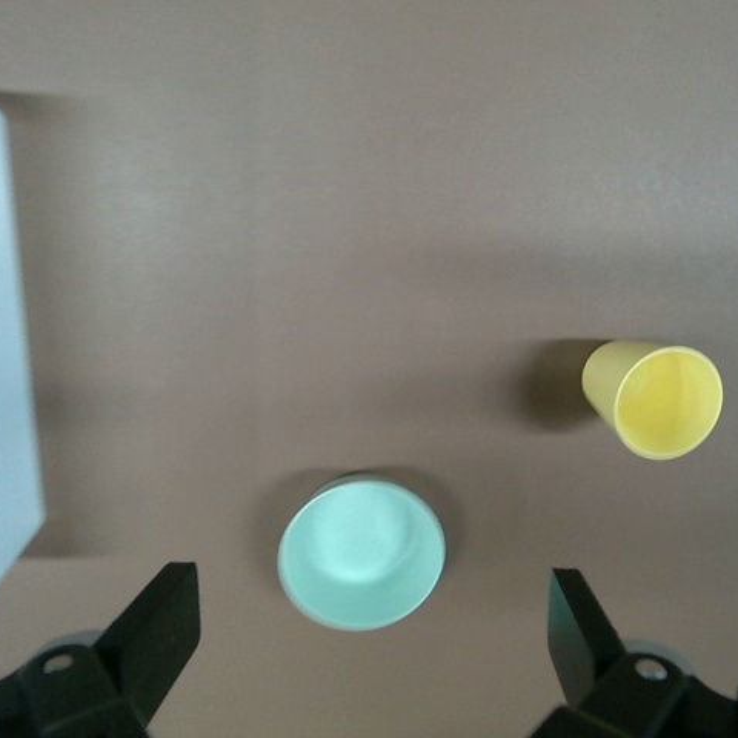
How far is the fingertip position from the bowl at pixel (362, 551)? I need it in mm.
About 321 mm straight-line.
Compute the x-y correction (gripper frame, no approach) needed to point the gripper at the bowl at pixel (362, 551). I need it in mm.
Go 30 mm left and 104 mm down.
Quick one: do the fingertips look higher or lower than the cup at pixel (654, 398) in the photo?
The fingertips are lower in the photo.
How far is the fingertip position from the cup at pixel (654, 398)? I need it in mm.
About 338 mm straight-line.
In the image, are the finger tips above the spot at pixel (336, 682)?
Yes.
